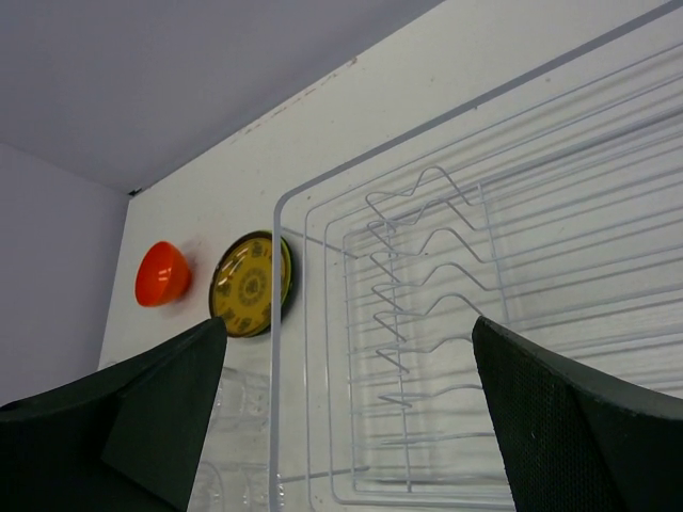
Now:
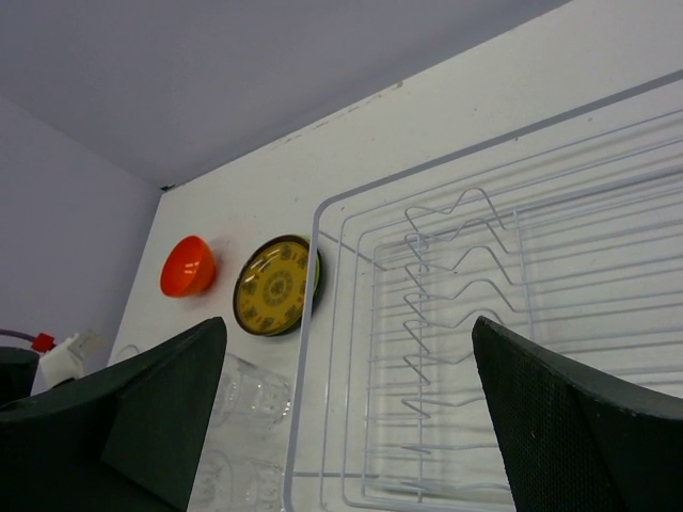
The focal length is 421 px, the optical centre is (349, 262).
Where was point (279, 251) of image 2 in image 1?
[249, 248]
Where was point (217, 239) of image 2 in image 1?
[187, 242]
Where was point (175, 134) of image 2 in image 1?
[132, 138]
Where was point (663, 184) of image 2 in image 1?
[626, 141]
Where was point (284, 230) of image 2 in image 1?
[253, 227]
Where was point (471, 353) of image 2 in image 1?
[447, 336]
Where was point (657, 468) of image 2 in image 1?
on the gripper
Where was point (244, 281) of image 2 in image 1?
[218, 283]
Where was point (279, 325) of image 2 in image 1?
[257, 325]
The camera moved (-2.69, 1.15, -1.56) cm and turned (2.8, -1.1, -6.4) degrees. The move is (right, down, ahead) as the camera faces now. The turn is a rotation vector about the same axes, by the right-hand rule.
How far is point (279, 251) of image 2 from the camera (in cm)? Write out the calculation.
In image 1: (249, 248)
Lens distortion: small
Without the rotation = (249, 248) rotated by (-2.8, 1.1, 6.4) degrees = (259, 258)
Disparity in x = 259 - 279 = -20 px
Pixels from centre = 259 - 349 = -90 px
Depth = (focal length · move right - pixels from centre · move ahead) / disparity = (421 · (-2.69) - (-90) · (-1.56)) / (-20) = (-1132.49 - 140.4) / (-20) = -1272.89 / (-20) = 63.6 cm
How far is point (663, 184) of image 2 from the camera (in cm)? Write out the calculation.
In image 1: (626, 141)
Lens distortion: small
Without the rotation = (626, 141) rotated by (-2.8, 1.1, 6.4) degrees = (645, 193)
Disparity in x = 645 - 663 = -18 px
Pixels from centre = 645 - 349 = 296 px
Depth = (focal length · move right - pixels from centre · move ahead) / disparity = (421 · (-2.69) - 296 · (-1.56)) / (-18) = (-1132.49 - (-461.76)) / (-18) = -670.73 / (-18) = 37.3 cm
